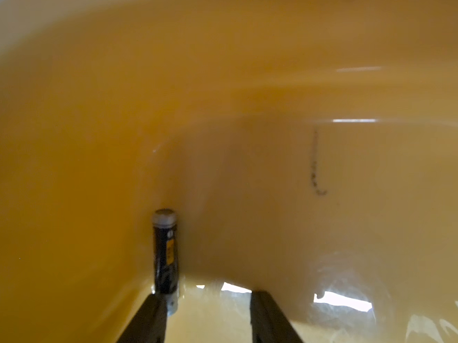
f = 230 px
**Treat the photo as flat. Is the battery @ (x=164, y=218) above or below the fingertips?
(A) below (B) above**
(B)

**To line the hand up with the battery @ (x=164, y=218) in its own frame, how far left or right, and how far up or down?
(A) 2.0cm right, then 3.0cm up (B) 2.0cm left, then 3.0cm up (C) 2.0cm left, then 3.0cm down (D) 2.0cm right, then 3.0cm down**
(B)

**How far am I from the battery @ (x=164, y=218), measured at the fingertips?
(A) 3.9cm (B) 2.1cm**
(A)

